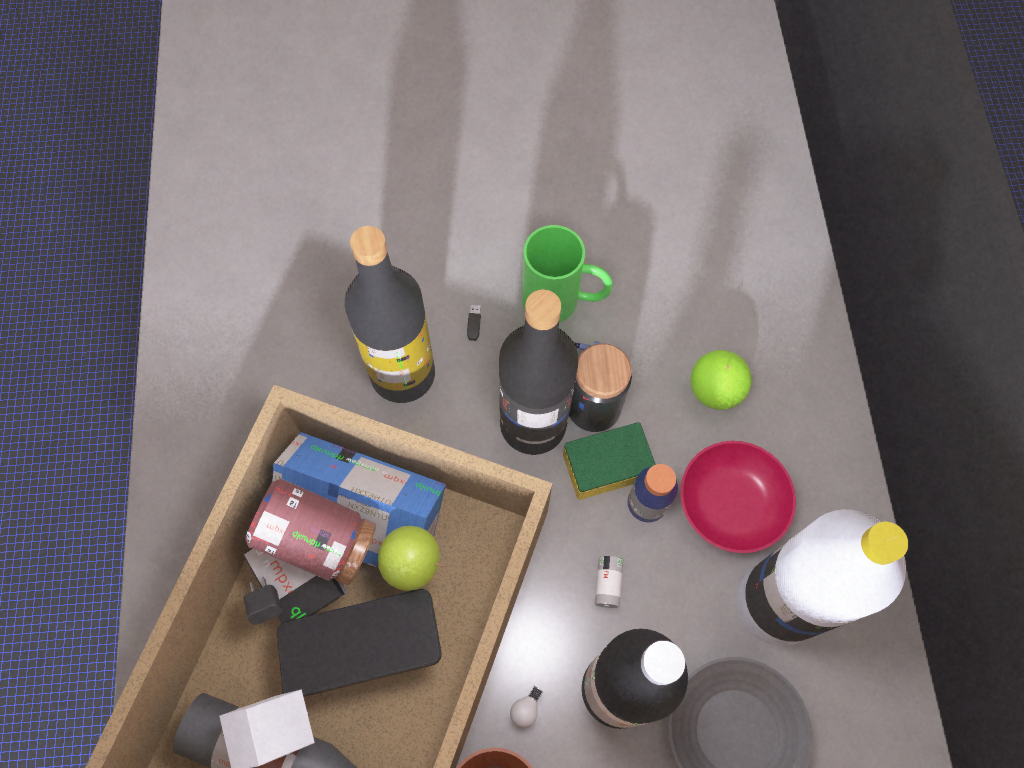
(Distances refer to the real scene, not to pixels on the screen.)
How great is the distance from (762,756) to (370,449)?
1.658ft

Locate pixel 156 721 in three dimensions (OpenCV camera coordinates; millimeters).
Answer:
(-345, 328, 923)

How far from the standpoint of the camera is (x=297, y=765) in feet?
2.911

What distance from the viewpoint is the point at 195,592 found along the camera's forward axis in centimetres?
90.9

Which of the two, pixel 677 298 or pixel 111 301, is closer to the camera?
pixel 677 298

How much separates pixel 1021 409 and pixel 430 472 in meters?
0.605

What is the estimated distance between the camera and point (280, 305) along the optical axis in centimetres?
113.1

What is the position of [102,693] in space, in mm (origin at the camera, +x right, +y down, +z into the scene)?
(-699, 528, 1620)

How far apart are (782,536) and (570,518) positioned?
0.225 metres

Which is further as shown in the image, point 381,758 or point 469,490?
point 469,490

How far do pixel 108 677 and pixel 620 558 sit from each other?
1.072 metres

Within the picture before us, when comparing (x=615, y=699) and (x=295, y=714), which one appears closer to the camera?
(x=615, y=699)

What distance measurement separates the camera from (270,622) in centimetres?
99.3

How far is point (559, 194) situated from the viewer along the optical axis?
1.190 m

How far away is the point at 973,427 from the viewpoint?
105.2 cm

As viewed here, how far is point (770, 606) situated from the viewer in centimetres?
89.5

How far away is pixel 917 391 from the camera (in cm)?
118.0
